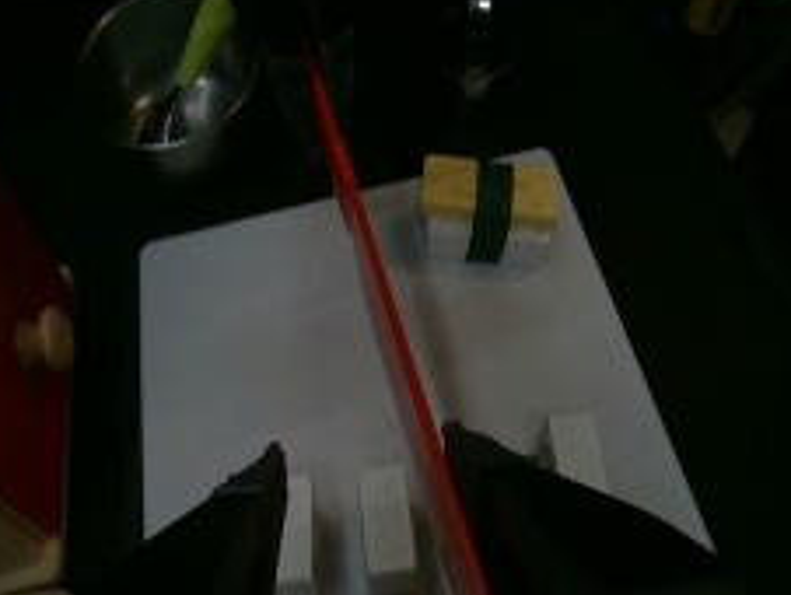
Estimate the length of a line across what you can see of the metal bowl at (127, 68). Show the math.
Actual size ≈ 11.9 cm
Edge pixels: (106, 15), (232, 141)
Apparent size = √((232 - 106)² + (141 - 15)²) = 178 px
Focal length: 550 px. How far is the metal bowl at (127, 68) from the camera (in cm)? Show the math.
Depth = focal length × actual size / apparent size = 550 × 11.9 / 178 = 36.8 cm
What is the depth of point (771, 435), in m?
0.292
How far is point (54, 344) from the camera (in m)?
0.256
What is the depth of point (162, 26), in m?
0.384
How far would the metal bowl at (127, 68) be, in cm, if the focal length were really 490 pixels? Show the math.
Depth = focal length × actual size / apparent size = 490 × 11.9 / 178 = 32.8 cm
